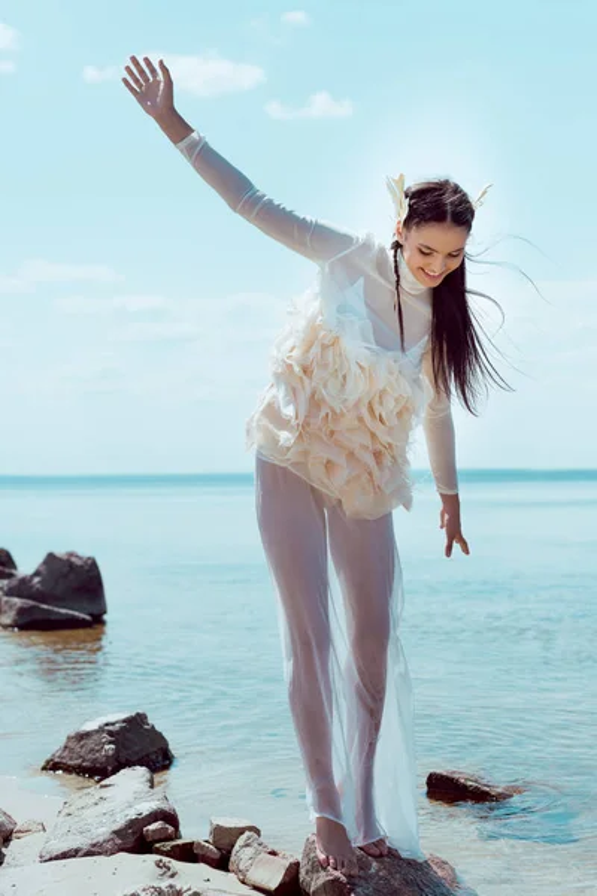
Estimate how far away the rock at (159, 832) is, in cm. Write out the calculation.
Opposite edges: (143, 836), (176, 831)
Real size ≈ 11.8 cm
Size in the image = sqrt((176 - 143)^2 + (836 - 831)^2) = 33 px
Focal length ≈ 1230 px
Distance from the camera = focal length * real size / size in the image = 1230 * 11.8 / 33 = 439.8 cm
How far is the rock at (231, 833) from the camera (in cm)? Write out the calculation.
Opposite edges: (208, 835), (260, 835)
Real size ≈ 18.0 cm
Size in the image = 260 - 208 = 52 px
Distance from the camera = focal length * real size / size in the image = 1230 * 18.0 / 52 = 425.8 cm
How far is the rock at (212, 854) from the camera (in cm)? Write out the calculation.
Opposite edges: (192, 848), (228, 860)
Real size ≈ 12.6 cm
Size in the image = sqrt((228 - 192)^2 + (860 - 848)^2) = 38 px
Distance from the camera = focal length * real size / size in the image = 1230 * 12.6 / 38 = 407.8 cm
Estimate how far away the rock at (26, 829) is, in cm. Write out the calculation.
Opposite edges: (12, 834), (45, 826)
Real size ≈ 13.4 cm
Size in the image = sqrt((45 - 12)^2 + (834 - 826)^2) = 34 px
Distance from the camera = focal length * real size / size in the image = 1230 * 13.4 / 34 = 484.8 cm
